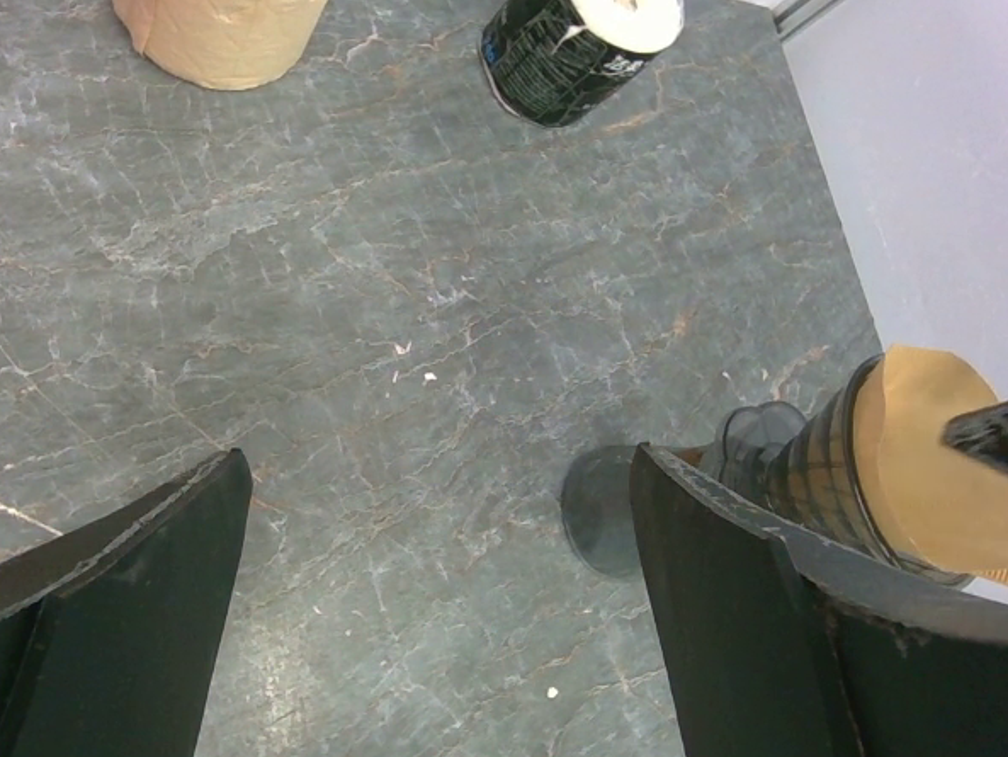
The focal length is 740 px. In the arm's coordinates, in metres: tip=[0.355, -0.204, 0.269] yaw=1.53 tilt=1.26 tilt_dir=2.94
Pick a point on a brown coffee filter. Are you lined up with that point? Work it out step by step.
Brown coffee filter: at (959, 517)
Going straight down, the gripper lands at: (205, 569)
Gap right in the image ≈ 0.245 m
Gap up in the image ≈ 0.010 m
Image right, in the arm's axes = (cos(yaw), sin(yaw)) = (cos(1.53), sin(1.53)) = (0.041, 0.999)
Image up, in the arm's axes = (-sin(yaw), cos(yaw)) = (-0.999, 0.041)
Move = gap right × image right + gap up × image up = 0.245 × (0.041, 0.999) + 0.010 × (-0.999, 0.041) = (0.000, 0.245) m
Goal = tip + move = (0.355, -0.204) + (0.000, 0.245) = (0.355, 0.041) m
Length of the move = √(0.000² + 0.245²) = 0.245 m
Lined up (within 0.02 m)? 0.245 ≥ 0.02, so no
